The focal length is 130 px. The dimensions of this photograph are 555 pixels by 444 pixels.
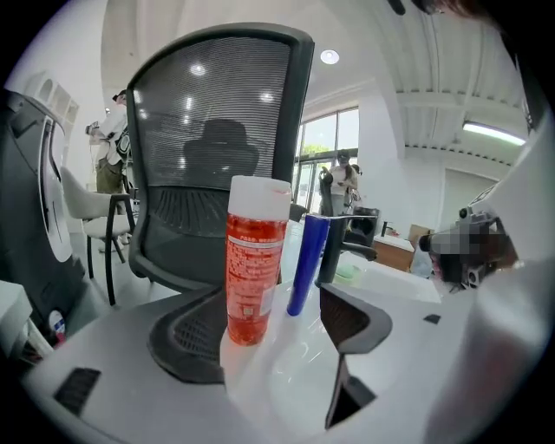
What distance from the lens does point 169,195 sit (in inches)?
10.85

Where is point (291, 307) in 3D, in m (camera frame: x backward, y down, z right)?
(-0.200, 0.144, 0.030)

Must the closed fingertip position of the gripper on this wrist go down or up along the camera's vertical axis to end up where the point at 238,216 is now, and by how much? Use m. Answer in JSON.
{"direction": "up", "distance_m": 0.058}

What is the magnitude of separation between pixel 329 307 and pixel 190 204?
1.068ft

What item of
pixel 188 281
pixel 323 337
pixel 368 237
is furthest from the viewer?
pixel 368 237

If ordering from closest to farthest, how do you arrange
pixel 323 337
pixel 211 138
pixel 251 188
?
pixel 251 188, pixel 323 337, pixel 211 138

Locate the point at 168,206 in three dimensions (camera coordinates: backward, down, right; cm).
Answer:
(-28.8, -4.2, -27.5)

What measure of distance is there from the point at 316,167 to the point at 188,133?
5.06 meters

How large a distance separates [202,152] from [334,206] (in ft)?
5.84

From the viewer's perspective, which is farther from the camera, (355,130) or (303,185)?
(303,185)

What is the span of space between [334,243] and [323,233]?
126 millimetres

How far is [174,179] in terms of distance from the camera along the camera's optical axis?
25.6 centimetres

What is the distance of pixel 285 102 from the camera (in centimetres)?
16.8

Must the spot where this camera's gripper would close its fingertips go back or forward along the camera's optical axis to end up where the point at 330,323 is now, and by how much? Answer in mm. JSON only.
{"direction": "back", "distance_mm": 42}

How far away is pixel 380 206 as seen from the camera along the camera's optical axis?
2.86 metres

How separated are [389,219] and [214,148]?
3.91 m

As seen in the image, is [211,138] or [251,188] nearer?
[251,188]

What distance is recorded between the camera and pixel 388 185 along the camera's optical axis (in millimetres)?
2657

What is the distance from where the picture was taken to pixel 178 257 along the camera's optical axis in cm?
28.6

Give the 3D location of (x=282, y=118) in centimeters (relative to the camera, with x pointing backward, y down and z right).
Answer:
(-18.3, -17.3, 1.4)

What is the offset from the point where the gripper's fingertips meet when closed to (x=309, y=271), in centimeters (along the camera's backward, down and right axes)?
(-7.0, 1.8, 4.3)

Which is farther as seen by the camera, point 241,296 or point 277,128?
point 277,128

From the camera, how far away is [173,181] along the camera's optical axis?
0.26 metres

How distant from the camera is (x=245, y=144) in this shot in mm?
212

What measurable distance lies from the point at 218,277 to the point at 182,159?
273mm

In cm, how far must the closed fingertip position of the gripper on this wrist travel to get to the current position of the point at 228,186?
21.8

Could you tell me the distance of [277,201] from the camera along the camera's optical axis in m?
0.11
